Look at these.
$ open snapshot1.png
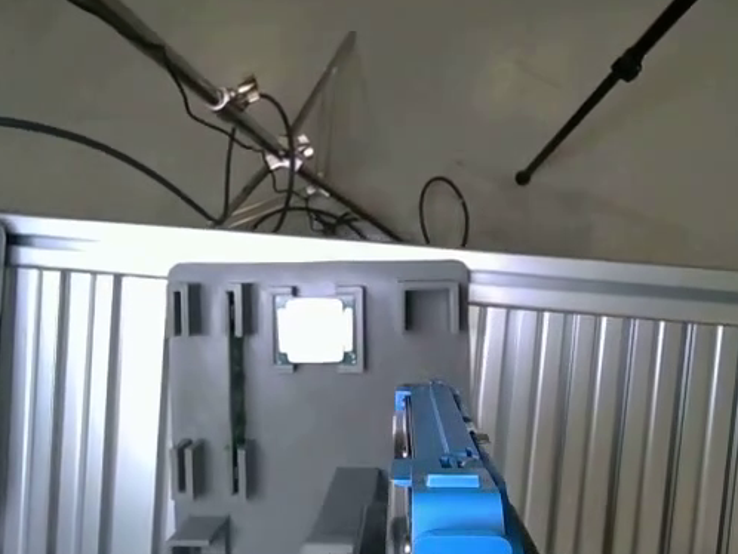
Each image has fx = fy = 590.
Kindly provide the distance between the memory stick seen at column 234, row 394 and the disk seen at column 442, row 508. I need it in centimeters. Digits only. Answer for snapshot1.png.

31.3

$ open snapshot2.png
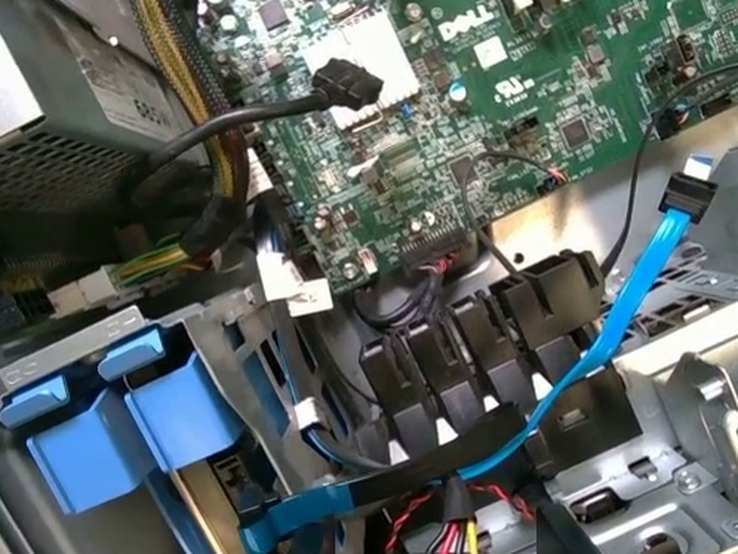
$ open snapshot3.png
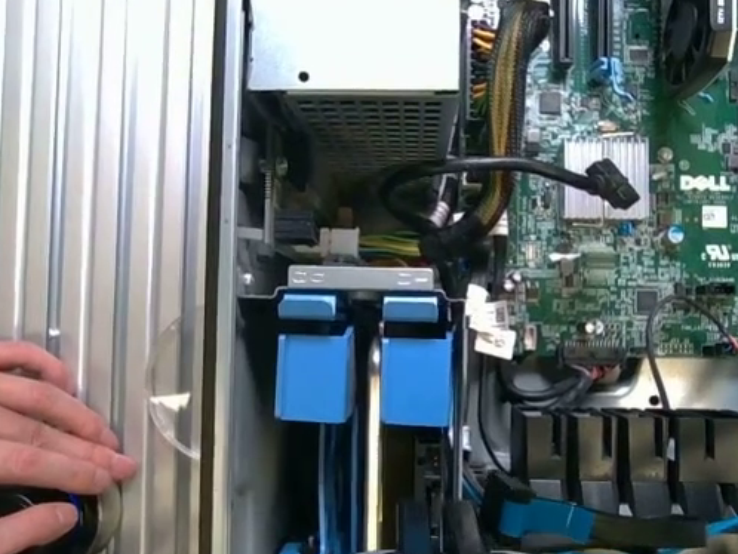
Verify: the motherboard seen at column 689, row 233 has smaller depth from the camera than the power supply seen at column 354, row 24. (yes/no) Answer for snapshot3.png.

no

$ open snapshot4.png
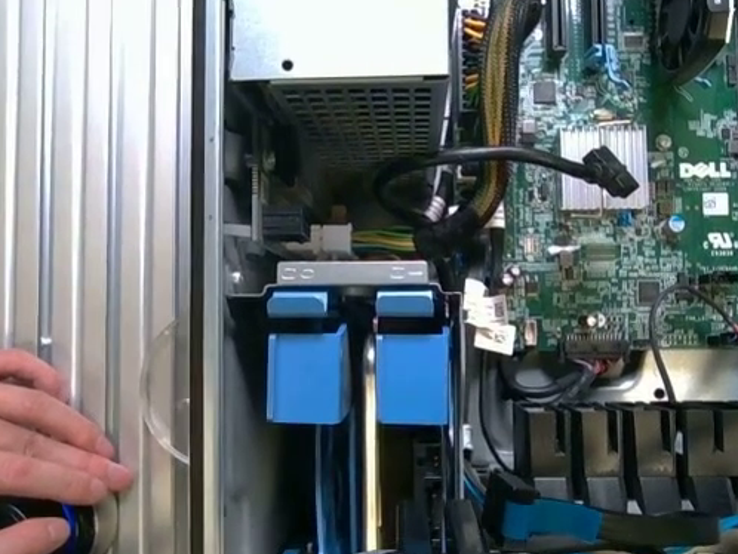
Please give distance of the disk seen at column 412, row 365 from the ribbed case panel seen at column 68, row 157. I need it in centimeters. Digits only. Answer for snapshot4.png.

28.3

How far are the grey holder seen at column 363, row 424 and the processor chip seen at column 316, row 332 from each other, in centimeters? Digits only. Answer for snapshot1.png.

7.3

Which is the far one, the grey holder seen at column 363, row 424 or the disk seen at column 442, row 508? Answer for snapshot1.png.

grey holder

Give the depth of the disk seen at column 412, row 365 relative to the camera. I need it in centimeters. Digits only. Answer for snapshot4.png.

16.8

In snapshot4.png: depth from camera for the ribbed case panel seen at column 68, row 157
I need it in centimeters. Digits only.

35.3

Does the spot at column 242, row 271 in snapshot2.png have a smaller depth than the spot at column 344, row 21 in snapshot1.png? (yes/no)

yes

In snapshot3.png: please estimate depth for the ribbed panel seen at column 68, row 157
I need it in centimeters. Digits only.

36.0

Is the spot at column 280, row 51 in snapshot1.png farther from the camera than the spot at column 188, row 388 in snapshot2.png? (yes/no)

yes

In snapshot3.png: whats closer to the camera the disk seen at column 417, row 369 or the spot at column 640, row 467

disk seen at column 417, row 369

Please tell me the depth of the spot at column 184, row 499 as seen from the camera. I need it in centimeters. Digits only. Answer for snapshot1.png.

40.7

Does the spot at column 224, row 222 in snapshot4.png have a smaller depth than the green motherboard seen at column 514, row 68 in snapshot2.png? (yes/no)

yes

